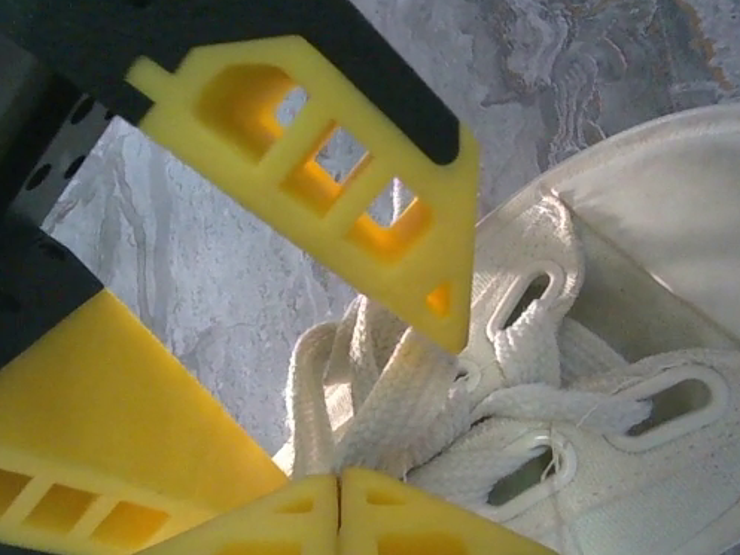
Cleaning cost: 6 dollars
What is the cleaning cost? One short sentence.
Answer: The cleaning cost is 6 dollars.
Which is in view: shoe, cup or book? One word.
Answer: Shoe
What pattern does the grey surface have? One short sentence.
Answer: It has a marbled, streaky pattern.
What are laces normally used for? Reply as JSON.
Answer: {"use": "fastening shoes"}
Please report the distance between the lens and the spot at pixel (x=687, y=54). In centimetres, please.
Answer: About 17.9 cm.
